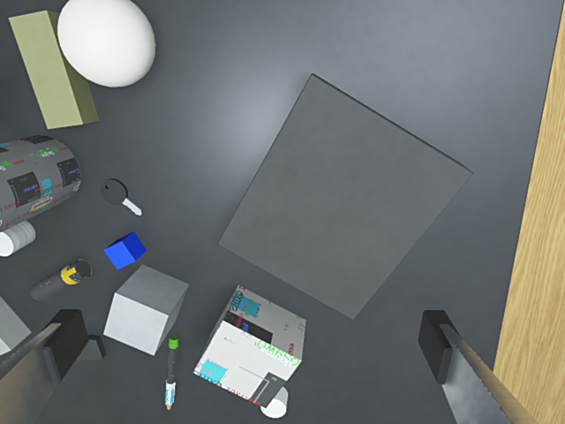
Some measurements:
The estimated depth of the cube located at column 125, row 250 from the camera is three hundred fifty-nine millimetres.
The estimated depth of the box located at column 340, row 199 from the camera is three hundred seven millimetres.
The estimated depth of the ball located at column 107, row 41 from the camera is two hundred fifty-one millimetres.
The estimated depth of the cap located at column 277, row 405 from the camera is four hundred eleven millimetres.
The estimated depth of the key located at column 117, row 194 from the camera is three hundred sixty millimetres.
